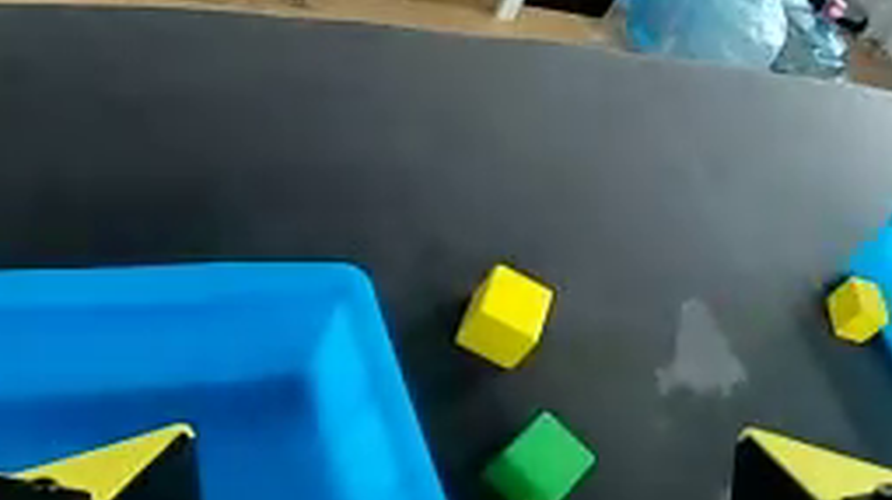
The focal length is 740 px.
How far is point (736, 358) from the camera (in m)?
0.40
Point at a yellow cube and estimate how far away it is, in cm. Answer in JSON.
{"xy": [505, 323], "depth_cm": 31.7}
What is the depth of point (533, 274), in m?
0.38
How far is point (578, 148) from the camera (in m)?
0.47
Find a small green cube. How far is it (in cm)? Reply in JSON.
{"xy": [543, 463], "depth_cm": 27.8}
